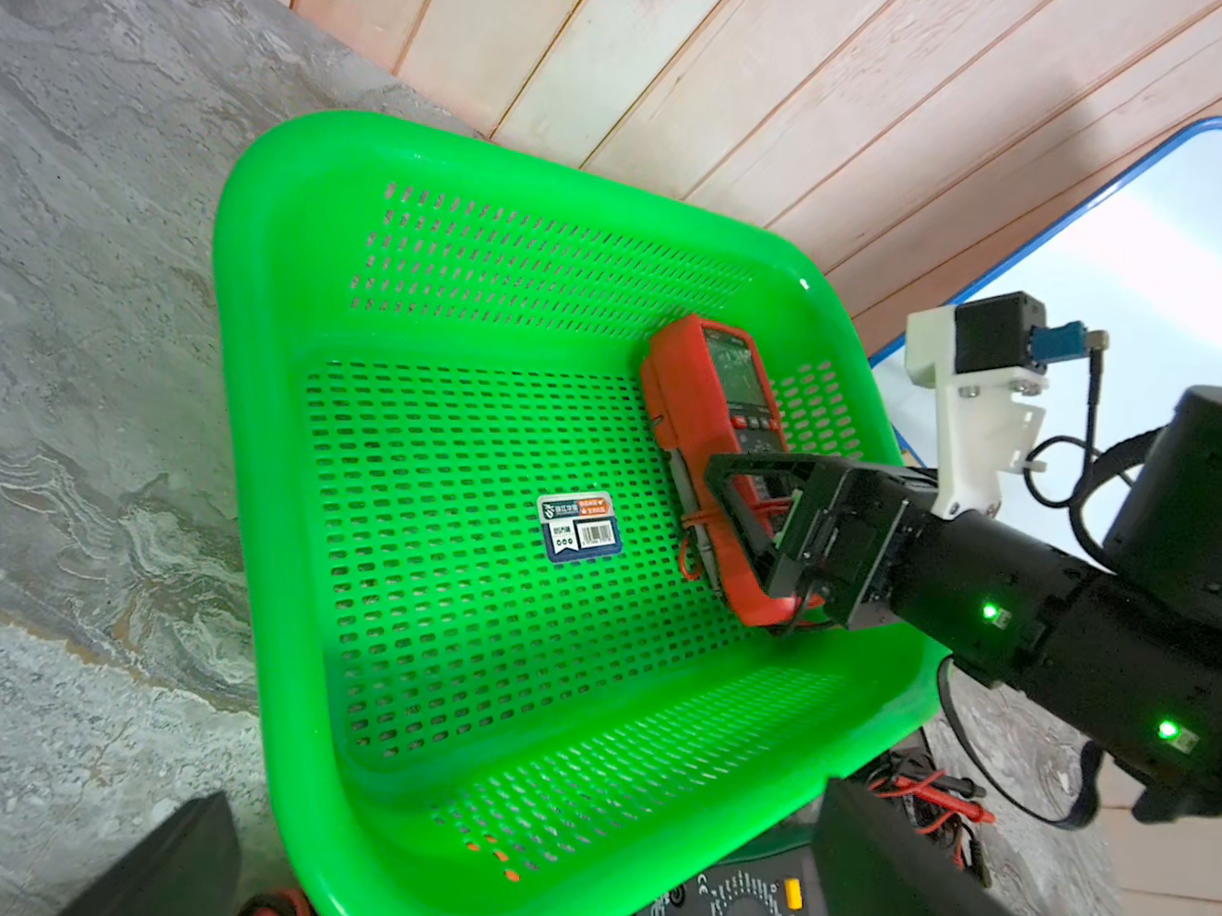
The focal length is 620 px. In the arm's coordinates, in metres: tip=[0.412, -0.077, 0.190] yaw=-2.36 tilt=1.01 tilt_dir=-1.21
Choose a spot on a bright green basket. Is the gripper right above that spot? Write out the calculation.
Bright green basket: at (538, 732)
Spot straight below the gripper: (352, 791)
Offset right in the picture ≈ 0.116 m
Offset up in the picture ≈ 0.017 m
Picture right, in the arm's axes = (cos(yaw), sin(yaw)) = (cos(-2.36), sin(-2.36)) = (-0.710, -0.704)
Picture up, in the arm's axes = (-sin(yaw), cos(yaw)) = (0.704, -0.710)
Move = offset right · picture right + offset up · picture up = 0.116 · (-0.710, -0.704) + 0.017 · (0.704, -0.710) = (-0.070, -0.094) m
Target = tip + move = (0.412, -0.077) + (-0.070, -0.094) = (0.342, -0.171) m
Length of the move = √((-0.070)² + (-0.094)²) = 0.117 m
Lined up (within 0.02 m)? 0.117 ≥ 0.02, so no
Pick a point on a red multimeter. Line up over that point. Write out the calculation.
Red multimeter: at (710, 401)
Spot straight below the gripper: (352, 791)
Offset right in the picture ≈ 0.194 m
Offset up in the picture ≈ 0.178 m
Picture right, in the arm's axes = (cos(yaw), sin(yaw)) = (cos(-2.36), sin(-2.36)) = (-0.710, -0.704)
Picture up, in the arm's axes = (-sin(yaw), cos(yaw)) = (0.704, -0.710)
Move = offset right · picture right + offset up · picture up = 0.194 · (-0.710, -0.704) + 0.178 · (0.704, -0.710) = (-0.012, -0.263) m
Target = tip + move = (0.412, -0.077) + (-0.012, -0.263) = (0.400, -0.340) m
Length of the move = √((-0.012)² + (-0.263)²) = 0.263 m
Lined up to begin with (within 0.02 m)? 0.263 ≥ 0.02, so no
